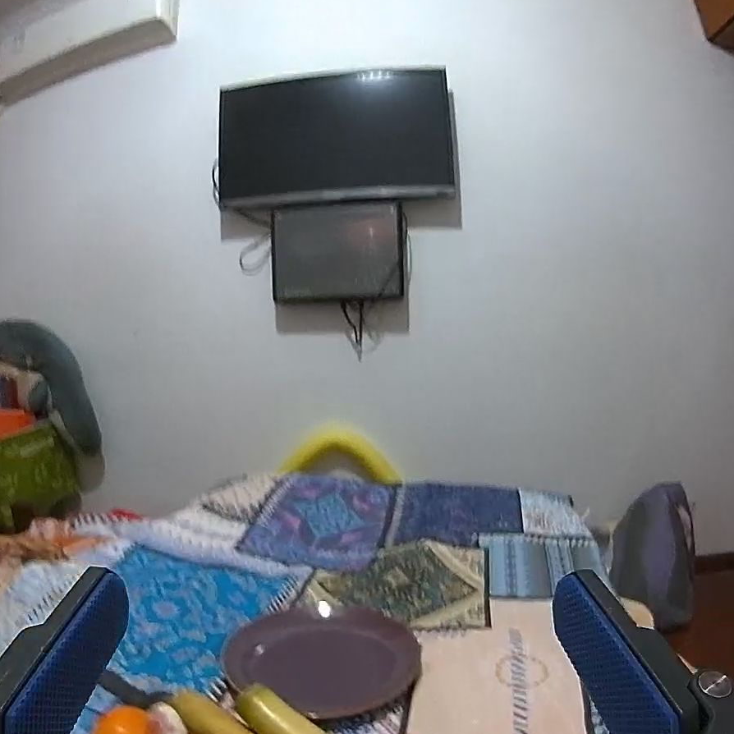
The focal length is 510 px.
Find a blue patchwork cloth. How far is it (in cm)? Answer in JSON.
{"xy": [328, 522], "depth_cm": 80.6}
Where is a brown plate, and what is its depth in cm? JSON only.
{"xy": [341, 663], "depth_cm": 47.4}
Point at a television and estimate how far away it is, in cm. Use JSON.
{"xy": [373, 133], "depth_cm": 132.8}
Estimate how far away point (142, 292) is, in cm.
162.4
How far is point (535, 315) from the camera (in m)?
1.441
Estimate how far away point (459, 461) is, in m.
1.587
